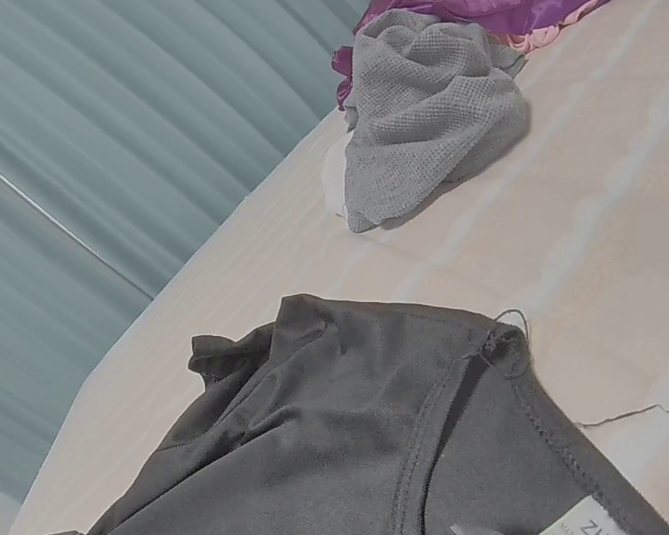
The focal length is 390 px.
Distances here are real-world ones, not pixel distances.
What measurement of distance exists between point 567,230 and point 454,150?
0.107 metres

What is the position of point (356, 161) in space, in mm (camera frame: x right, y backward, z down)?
(20, -335, -89)

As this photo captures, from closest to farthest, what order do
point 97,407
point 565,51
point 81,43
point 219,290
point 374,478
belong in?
point 374,478
point 565,51
point 219,290
point 97,407
point 81,43

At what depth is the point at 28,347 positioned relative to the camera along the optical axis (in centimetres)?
139.7

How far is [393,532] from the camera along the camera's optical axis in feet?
0.379

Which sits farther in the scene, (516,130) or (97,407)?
(97,407)

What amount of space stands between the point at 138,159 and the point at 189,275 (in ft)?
2.308

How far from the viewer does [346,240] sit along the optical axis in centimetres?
35.1

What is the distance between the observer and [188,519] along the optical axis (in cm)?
18.8

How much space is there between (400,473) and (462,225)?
157 millimetres

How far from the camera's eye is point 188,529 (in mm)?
182

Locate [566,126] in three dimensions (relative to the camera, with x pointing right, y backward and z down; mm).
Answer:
(149, -237, -92)

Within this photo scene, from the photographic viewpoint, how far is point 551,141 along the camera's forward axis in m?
0.238

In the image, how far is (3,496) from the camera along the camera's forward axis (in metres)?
1.495

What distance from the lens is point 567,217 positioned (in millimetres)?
183

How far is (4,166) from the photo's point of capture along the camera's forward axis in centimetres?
119.8

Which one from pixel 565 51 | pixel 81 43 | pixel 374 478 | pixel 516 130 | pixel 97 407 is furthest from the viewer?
pixel 81 43

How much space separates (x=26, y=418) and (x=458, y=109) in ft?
7.135

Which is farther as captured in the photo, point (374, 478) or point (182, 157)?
point (182, 157)

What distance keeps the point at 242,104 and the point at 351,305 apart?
138.7 centimetres

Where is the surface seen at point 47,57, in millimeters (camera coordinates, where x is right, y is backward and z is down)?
(-1005, -1155, -837)

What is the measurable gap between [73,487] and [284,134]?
53.49 inches

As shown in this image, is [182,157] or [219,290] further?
[182,157]
